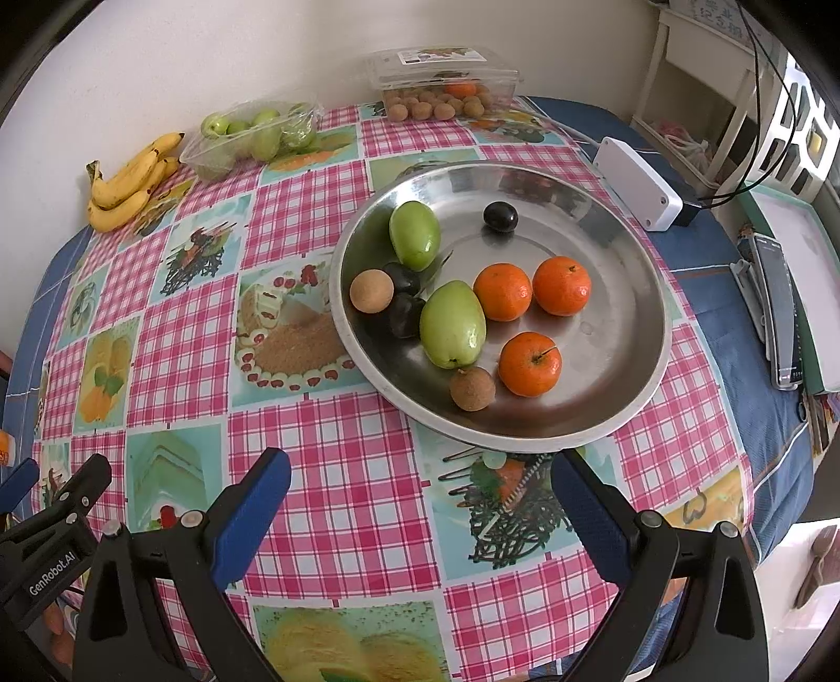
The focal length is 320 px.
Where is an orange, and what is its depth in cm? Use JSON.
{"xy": [503, 285], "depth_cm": 18.1}
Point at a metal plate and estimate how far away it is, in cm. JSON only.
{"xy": [613, 347], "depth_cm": 19.2}
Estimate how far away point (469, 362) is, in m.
0.17
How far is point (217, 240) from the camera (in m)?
0.26
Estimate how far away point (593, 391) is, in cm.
18.0
